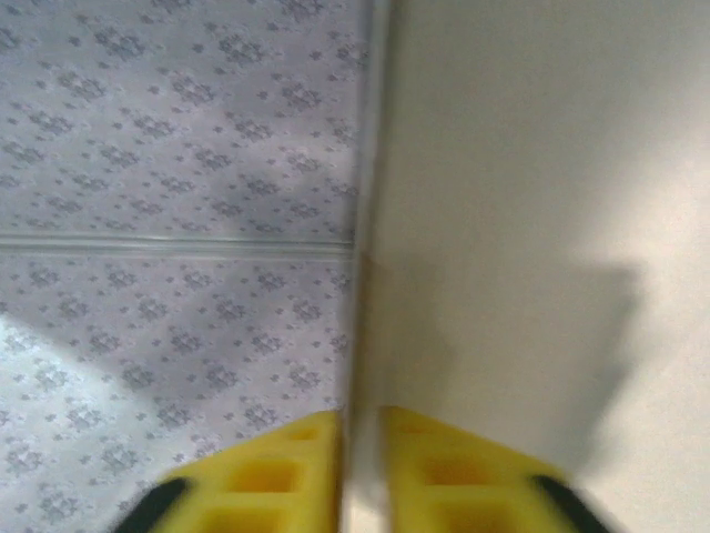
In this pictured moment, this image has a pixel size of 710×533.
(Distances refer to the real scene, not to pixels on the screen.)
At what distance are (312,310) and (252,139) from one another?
0.305m

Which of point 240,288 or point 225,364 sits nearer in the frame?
point 225,364

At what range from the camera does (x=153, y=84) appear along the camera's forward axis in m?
0.515

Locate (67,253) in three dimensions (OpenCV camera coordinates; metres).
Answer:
(-0.519, -0.024, 0.770)

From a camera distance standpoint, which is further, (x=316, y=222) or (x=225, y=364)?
(x=316, y=222)

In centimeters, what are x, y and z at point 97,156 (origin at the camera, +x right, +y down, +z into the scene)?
(-36.9, -15.8, 61.1)

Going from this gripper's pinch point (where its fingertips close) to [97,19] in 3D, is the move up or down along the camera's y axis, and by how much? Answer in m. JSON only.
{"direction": "up", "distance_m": 0.293}

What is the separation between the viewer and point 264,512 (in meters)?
0.059

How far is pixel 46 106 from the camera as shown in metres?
0.536

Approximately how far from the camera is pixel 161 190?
680 mm

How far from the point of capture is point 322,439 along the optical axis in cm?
7.8

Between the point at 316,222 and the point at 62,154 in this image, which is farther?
the point at 316,222

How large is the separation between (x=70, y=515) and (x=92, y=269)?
1.267 ft

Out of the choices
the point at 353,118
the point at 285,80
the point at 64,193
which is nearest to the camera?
the point at 285,80

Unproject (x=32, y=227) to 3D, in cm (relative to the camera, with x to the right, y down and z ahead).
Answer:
(-56.6, -7.0, 74.9)

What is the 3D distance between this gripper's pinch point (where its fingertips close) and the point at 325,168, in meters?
0.582

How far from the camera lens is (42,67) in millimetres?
490

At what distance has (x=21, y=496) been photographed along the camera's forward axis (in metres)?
0.582

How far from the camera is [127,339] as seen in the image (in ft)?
2.303

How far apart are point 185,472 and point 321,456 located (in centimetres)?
2.1

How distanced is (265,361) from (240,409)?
0.270 feet

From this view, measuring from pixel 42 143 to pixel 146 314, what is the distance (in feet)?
0.967

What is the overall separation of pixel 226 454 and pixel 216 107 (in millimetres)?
550

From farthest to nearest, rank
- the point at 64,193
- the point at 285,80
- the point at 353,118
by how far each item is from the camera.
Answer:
the point at 64,193
the point at 353,118
the point at 285,80

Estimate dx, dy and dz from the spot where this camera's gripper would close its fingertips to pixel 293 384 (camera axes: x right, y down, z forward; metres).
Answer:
(-0.101, 0.151, 0.593)

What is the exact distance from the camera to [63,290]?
0.735m

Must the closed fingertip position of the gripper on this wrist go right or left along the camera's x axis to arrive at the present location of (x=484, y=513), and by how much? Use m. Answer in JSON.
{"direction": "right", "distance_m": 0.017}
